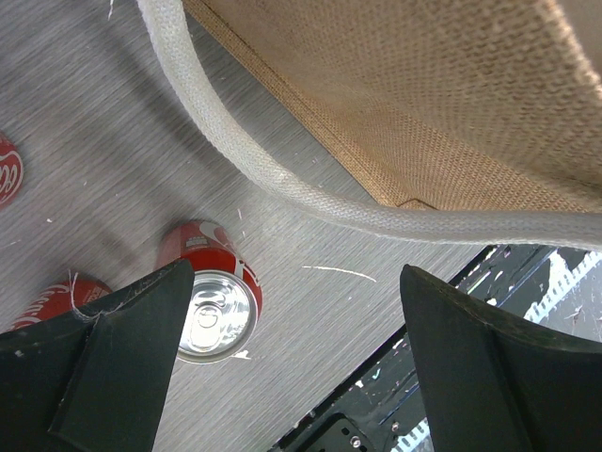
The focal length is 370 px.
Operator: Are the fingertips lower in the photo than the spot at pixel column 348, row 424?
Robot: Nope.
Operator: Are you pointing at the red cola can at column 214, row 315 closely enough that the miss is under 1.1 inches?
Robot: Nope.
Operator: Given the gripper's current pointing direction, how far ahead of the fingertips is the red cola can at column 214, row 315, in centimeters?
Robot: Approx. 0.6 centimeters.
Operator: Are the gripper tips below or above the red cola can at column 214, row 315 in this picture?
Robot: Above.
